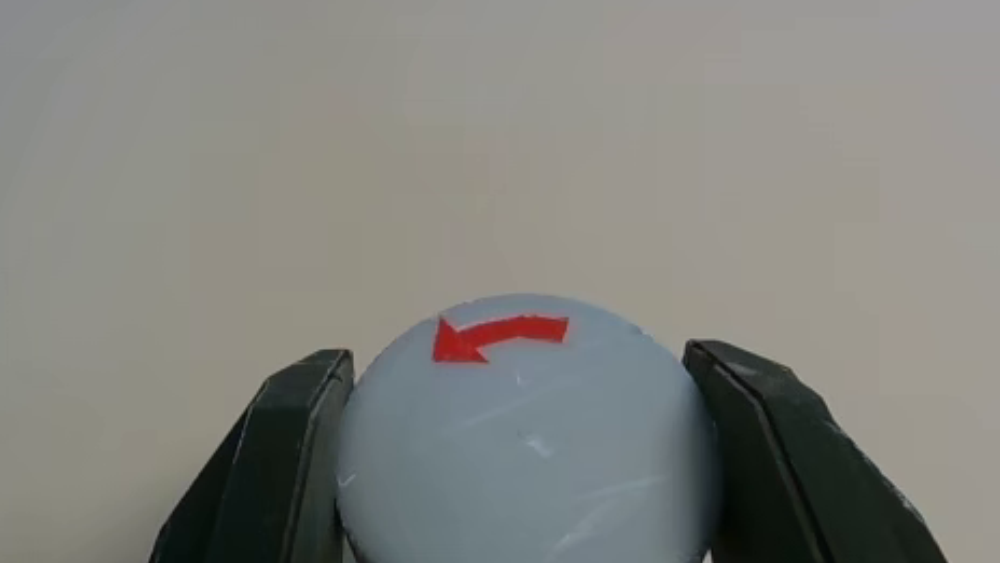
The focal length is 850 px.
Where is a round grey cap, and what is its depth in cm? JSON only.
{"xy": [531, 488], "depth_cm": 10.0}
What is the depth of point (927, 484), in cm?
15.8
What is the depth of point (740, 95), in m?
0.24
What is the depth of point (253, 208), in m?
0.22
